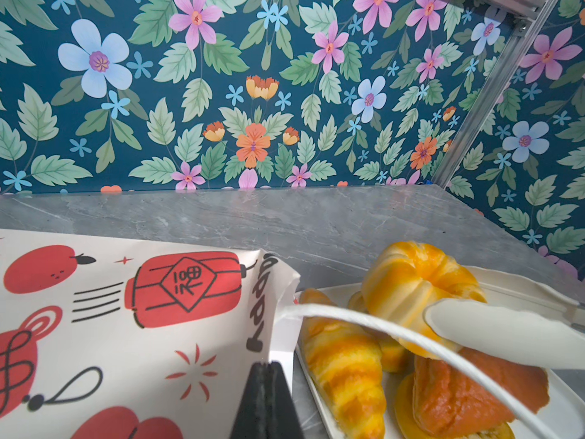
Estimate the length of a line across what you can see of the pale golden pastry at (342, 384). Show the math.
Real size ≈ 5.7 cm
Edge pixels: (317, 387), (381, 381)
Size in the image = √((381 - 317)² + (387 - 381)²) = 64 px
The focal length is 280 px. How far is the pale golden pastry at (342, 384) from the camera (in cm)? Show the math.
Distance = focal length × real size / size in the image = 280 × 5.7 / 64 = 24.9 cm
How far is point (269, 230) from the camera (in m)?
0.457
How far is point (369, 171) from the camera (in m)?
0.701
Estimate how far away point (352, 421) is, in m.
0.233
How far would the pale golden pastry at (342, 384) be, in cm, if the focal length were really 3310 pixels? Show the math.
Distance = focal length × real size / size in the image = 3310 × 5.7 / 64 = 294.8 cm
